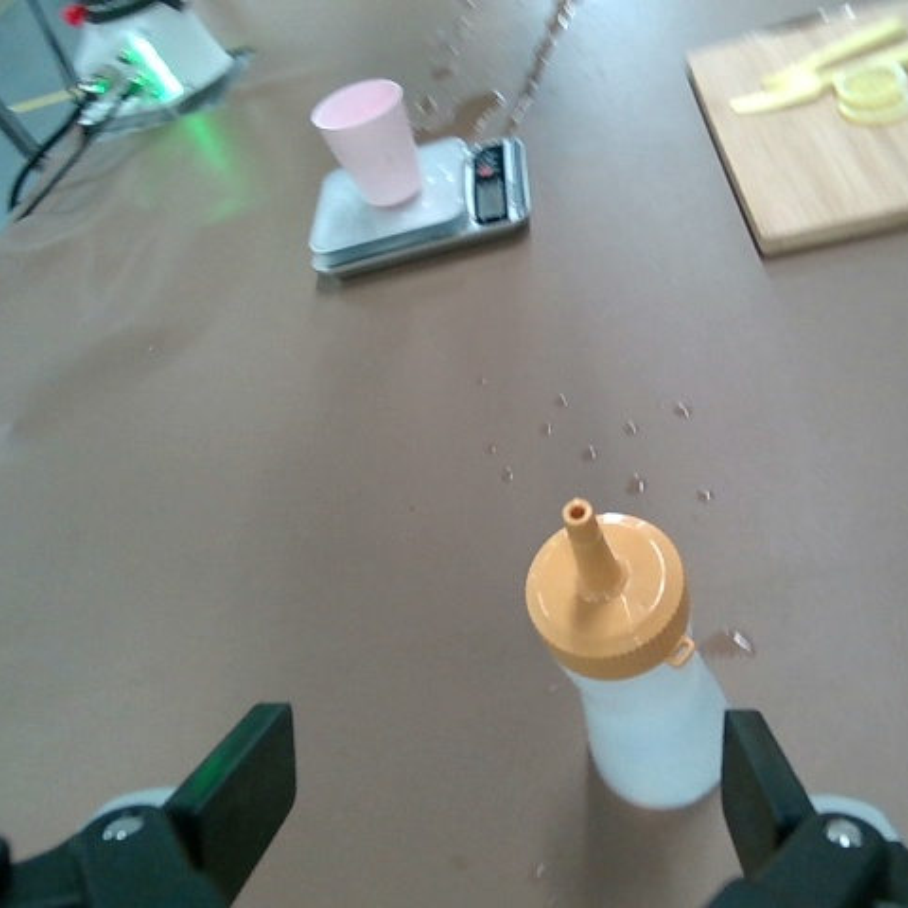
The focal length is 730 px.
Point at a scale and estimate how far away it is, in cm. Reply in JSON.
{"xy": [471, 199], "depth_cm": 65.8}
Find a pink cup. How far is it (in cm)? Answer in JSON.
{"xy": [362, 122], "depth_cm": 58.1}
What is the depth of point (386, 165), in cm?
62.0
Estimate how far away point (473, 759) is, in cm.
37.4
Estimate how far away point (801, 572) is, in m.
0.395
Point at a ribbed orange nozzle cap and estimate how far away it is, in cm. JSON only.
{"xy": [606, 596], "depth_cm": 23.2}
